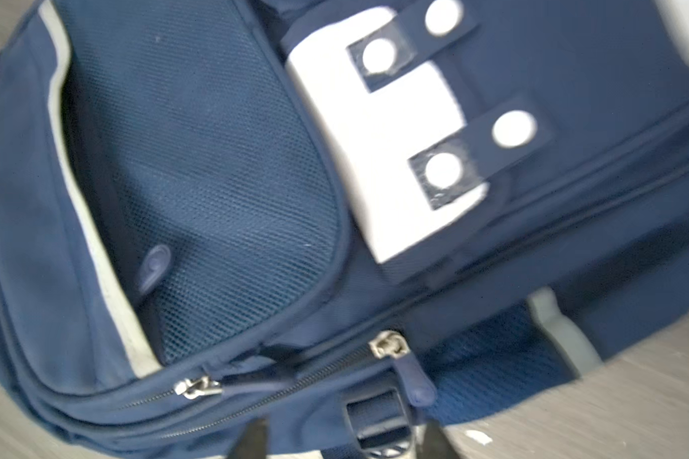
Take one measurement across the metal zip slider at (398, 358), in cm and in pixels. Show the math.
Physical size ≈ 3.4 cm
Edges: (379, 333), (432, 403)
Size in the image = sqrt((432 - 379)^2 + (403 - 333)^2) = 88 px
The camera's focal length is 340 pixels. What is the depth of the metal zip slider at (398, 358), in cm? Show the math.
Distance = focal length * physical size / size in the image = 340 * 3.4 / 88 = 13.1 cm
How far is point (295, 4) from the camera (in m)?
0.16
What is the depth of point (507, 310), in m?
0.15
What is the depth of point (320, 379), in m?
0.14
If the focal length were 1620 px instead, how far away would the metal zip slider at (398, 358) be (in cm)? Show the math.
Distance = focal length * physical size / size in the image = 1620 * 3.4 / 88 = 62.6 cm
